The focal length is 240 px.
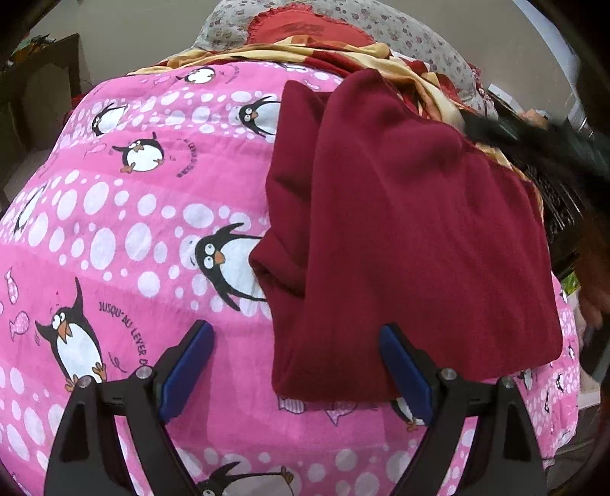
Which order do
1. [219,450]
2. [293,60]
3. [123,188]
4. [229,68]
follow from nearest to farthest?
[219,450]
[123,188]
[229,68]
[293,60]

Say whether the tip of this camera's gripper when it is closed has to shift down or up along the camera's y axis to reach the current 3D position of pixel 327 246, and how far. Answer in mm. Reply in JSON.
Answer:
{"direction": "up", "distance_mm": 42}

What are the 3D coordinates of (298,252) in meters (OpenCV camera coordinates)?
(0.002, -0.005, 0.124)

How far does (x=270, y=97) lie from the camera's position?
0.183 meters

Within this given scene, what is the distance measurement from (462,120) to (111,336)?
1.670ft

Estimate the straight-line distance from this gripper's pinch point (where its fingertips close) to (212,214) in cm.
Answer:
8.2

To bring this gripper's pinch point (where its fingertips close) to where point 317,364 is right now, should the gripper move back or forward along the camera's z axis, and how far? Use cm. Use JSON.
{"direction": "back", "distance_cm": 3.3}

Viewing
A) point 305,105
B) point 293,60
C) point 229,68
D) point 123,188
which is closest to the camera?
point 123,188

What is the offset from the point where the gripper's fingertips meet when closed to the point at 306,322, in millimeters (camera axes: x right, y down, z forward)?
(5, -8, -30)

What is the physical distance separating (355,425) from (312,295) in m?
0.079

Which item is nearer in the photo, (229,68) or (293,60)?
(229,68)

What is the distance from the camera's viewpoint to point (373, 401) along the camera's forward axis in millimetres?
107

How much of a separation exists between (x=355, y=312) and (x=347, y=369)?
2.8cm

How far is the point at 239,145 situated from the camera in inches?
6.72

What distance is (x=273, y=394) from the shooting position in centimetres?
10.2

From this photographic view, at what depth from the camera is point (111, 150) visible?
0.412ft

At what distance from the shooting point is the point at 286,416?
98mm

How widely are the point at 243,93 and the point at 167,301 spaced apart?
0.198m

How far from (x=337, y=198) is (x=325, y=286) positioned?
0.155 feet

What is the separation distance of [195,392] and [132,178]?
0.450ft

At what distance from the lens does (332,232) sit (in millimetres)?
113

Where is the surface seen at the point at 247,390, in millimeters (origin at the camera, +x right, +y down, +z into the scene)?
(-23, 63, 100)

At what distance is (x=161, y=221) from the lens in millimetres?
122

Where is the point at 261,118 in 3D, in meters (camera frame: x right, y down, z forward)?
(-0.030, -0.129, 0.182)

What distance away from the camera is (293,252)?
0.124 m

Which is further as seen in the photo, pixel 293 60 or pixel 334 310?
pixel 293 60
